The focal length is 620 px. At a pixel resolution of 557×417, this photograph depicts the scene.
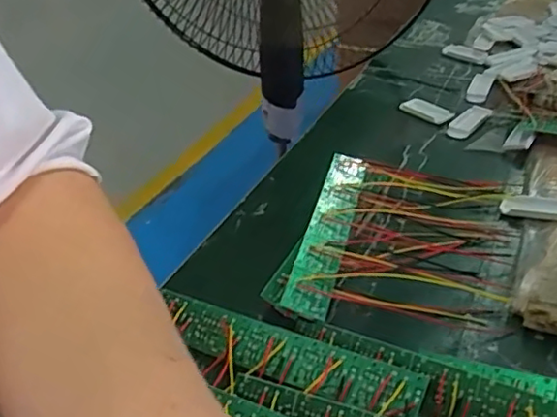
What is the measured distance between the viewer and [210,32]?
0.760m

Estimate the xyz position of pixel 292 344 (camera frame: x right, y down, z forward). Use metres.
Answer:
(0.007, 0.072, 0.328)

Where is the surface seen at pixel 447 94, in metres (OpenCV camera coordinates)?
(0.172, -0.116, 0.630)

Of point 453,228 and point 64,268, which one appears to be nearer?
point 64,268

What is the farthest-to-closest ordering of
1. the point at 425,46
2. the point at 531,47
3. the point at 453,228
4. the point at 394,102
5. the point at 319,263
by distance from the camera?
the point at 425,46 > the point at 531,47 > the point at 394,102 > the point at 453,228 > the point at 319,263

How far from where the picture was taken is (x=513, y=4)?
87.8 cm

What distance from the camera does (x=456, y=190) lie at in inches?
18.43

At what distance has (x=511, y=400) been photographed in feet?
0.893

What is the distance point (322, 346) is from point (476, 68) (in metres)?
0.467

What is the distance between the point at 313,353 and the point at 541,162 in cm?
28.5

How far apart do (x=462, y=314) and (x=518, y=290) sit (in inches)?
1.43

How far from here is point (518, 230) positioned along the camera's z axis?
16.78 inches

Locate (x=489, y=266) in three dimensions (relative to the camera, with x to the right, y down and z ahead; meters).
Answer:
(0.135, 0.037, 0.390)

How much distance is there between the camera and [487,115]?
574 millimetres

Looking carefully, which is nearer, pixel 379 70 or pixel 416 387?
pixel 416 387

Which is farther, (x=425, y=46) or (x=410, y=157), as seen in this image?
(x=425, y=46)

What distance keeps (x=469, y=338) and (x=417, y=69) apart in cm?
41.8

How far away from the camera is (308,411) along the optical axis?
29.0cm

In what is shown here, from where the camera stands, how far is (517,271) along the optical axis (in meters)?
0.376

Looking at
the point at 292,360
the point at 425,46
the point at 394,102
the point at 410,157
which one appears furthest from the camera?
the point at 425,46

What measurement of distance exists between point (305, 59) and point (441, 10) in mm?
239

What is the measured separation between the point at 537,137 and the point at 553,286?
0.197m

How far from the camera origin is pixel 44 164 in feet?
1.017
